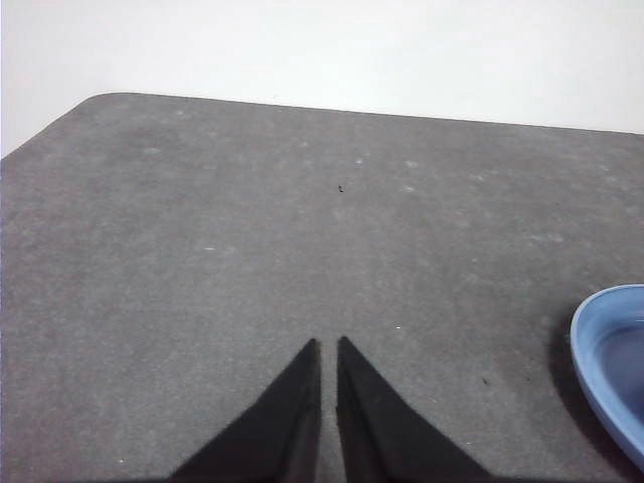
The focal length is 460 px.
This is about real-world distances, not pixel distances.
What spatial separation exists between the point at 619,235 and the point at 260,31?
524 mm

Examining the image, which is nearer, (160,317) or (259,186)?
(160,317)

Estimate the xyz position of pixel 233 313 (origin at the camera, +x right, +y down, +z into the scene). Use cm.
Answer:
(-6.4, 4.8, 30.8)

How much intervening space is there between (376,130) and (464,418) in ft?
1.58

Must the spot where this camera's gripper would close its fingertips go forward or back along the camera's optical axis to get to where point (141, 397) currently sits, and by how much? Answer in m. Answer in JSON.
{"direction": "forward", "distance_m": 0.123}

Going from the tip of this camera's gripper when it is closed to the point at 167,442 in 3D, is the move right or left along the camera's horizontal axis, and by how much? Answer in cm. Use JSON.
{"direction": "left", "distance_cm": 8.1}

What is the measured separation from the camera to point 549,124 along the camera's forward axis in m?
0.75

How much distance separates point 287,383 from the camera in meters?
0.10

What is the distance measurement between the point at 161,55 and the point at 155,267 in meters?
0.45

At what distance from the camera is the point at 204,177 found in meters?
0.48

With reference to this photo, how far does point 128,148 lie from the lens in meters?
0.52

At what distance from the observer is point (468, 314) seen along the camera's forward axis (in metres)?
0.33

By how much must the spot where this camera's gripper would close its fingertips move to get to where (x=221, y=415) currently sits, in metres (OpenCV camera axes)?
(-0.058, 0.062, 0.118)

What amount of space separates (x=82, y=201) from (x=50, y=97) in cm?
38.5

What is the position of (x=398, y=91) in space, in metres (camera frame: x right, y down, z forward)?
(0.107, -0.234, 0.709)

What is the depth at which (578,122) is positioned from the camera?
29.60 inches

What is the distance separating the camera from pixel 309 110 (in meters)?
0.71

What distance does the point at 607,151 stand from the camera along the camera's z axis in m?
0.68

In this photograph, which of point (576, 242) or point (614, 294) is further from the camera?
point (576, 242)

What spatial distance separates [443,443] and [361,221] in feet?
1.18

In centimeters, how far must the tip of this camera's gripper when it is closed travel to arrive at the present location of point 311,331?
17.9

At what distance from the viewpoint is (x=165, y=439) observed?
22.7 cm

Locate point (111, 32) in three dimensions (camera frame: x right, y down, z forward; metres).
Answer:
(-0.307, -0.295, 0.645)

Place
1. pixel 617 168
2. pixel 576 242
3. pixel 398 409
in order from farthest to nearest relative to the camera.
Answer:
pixel 617 168 → pixel 576 242 → pixel 398 409

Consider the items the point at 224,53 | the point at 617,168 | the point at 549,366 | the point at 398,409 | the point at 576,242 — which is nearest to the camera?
the point at 398,409

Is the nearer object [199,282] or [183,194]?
[199,282]

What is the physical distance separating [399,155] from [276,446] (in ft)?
1.77
